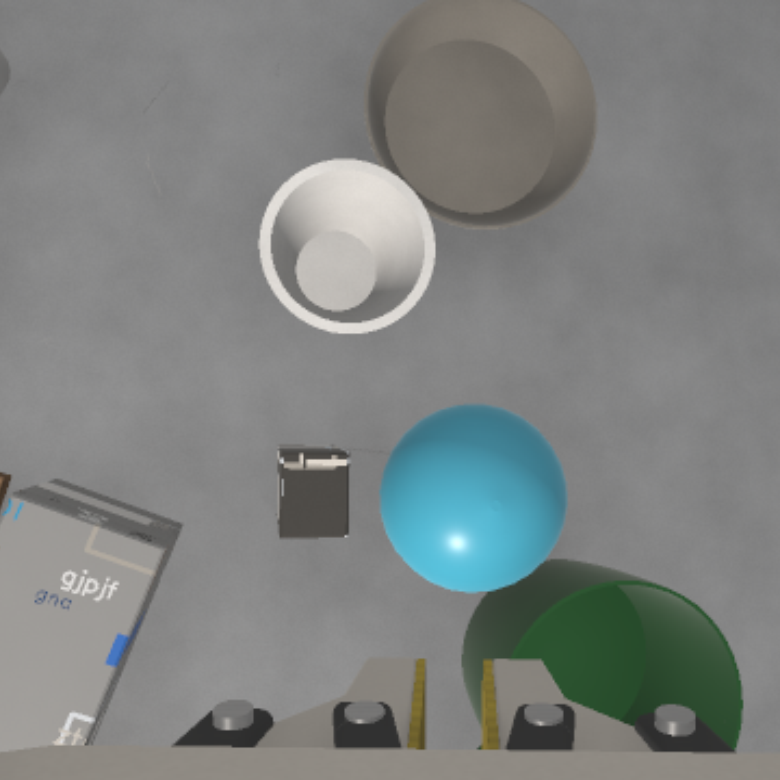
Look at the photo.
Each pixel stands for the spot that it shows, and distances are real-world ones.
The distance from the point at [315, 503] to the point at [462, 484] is 1.9 inches.
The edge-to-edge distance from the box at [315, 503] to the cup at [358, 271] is 1.5 inches.
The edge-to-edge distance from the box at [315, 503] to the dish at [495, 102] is 3.6 inches.
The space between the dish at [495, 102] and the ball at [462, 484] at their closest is 2.5 inches.
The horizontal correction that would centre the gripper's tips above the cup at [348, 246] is 3.9 inches.
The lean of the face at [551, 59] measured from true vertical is 27 degrees.
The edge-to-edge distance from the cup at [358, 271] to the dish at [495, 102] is 0.4 inches.
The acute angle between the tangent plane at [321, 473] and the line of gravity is 90 degrees.
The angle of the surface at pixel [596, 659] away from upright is 90 degrees.
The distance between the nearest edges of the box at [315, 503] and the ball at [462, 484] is 0.6 inches.
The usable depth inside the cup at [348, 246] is 2.1 inches.
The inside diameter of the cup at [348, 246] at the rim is 2.0 inches.
